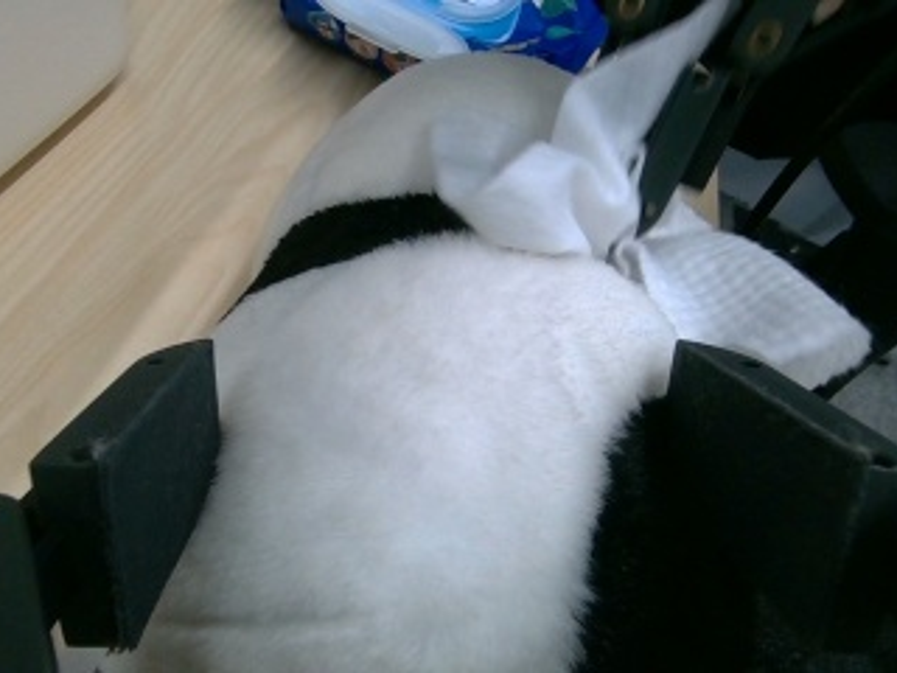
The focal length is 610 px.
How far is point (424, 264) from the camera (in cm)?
11.8
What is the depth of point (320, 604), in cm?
7.4
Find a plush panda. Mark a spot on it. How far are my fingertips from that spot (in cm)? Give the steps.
Where the fingertips would meet: at (442, 371), depth ≈ 11.2 cm
Plush panda: at (433, 531), depth ≈ 9.1 cm
Forward = object depth - fingertip depth = 9.1 - 11.2 = -2.1 cm
Right of the fingertips ≈ -0.3 cm
Down from the fingertips ≈ 2.3 cm
Total distance = √(forward² + right² + down²) = √((-2.1)² + (-0.3)² + 2.3²) = 3.1 cm
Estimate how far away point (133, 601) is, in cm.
6.8
